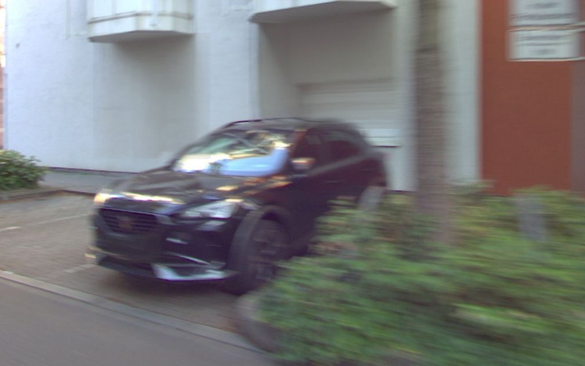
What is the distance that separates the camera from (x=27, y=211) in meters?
9.57

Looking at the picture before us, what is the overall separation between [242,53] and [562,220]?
803cm

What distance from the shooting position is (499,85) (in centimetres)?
972

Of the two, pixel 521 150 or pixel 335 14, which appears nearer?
pixel 521 150

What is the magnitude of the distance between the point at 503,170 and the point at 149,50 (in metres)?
7.97

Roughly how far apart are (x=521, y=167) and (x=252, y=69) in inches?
205

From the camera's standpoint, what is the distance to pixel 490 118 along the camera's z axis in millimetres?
9861

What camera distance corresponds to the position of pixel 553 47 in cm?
628

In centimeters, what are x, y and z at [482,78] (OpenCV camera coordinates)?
(305, -168, 985)

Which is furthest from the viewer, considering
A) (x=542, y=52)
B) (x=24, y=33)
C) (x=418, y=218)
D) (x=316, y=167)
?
(x=24, y=33)

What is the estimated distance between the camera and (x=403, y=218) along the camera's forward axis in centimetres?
861

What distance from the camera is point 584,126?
9211 millimetres

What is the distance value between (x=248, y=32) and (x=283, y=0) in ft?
6.42

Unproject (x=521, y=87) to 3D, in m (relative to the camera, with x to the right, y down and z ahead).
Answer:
(3.54, -1.49, 9.59)

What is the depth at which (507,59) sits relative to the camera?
31.6ft

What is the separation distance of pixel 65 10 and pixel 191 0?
4.46 metres

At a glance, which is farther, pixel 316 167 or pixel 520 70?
pixel 520 70

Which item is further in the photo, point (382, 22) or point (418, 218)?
point (382, 22)

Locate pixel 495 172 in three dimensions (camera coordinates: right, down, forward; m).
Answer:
(3.20, -0.20, 9.91)

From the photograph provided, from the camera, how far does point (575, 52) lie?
6.28 m

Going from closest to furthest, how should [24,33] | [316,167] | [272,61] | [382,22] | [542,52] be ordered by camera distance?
[316,167], [542,52], [382,22], [272,61], [24,33]

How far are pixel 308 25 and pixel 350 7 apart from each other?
112cm

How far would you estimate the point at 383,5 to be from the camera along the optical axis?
32.9 ft
